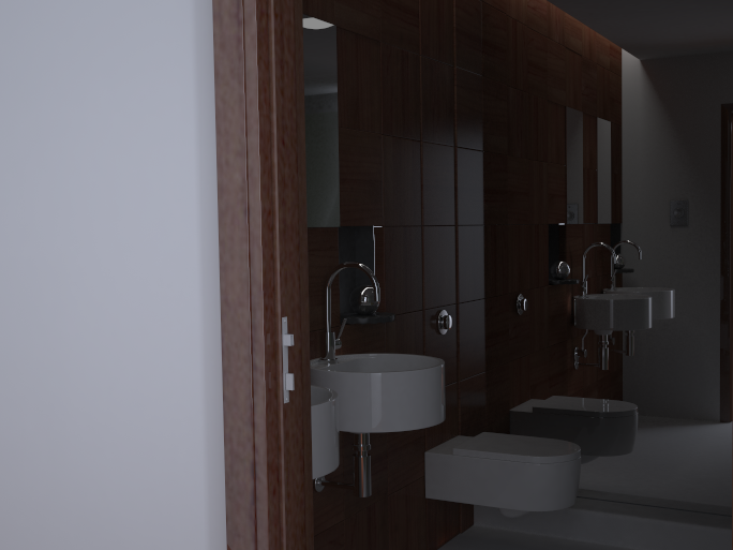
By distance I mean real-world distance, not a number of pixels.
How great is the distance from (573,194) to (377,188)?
1048mm

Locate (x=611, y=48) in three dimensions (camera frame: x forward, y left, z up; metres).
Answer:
(3.84, -0.98, 0.90)

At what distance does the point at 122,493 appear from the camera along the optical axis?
5.55ft

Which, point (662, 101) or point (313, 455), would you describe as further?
point (662, 101)

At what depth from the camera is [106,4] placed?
1.65 m

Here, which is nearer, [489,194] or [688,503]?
[688,503]

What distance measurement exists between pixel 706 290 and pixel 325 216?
1.64m

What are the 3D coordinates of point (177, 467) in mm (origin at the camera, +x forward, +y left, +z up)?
(1627, 327, -333)

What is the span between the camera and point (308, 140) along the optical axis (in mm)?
2866

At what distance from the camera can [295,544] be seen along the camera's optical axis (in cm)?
153

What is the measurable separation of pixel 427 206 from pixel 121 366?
2103 millimetres

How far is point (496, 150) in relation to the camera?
4.09m

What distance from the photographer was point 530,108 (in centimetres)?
401

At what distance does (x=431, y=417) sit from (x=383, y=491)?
741 millimetres

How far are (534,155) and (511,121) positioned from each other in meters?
0.18

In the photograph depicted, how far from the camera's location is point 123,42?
1636mm

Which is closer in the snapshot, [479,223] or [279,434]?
[279,434]

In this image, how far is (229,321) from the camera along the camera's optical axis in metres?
1.49

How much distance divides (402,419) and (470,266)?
147 centimetres

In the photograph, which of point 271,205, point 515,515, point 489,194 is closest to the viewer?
point 271,205

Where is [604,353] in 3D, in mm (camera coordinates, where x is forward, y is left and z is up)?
(3916, -971, -320)

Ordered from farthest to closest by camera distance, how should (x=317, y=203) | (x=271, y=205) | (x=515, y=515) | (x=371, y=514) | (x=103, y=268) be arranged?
(x=515, y=515)
(x=371, y=514)
(x=317, y=203)
(x=103, y=268)
(x=271, y=205)

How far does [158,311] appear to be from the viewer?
5.35 ft
